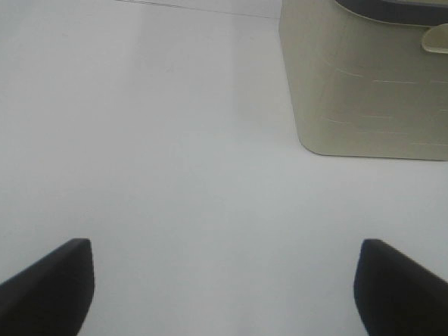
Prompt: How far ahead along the tool axis is the beige bin at (369, 91) from the TCP?
A: 539 mm
B: 283 mm
Response: B: 283 mm

Prompt: Using the camera on my hand, how far up or down is the beige bin at (369, 91) from where I point?
Response: 7 mm up

Prompt: L/R offset to the beige bin at (369, 91) from the tips?
A: 152 mm left
B: 152 mm right
Response: B: 152 mm right

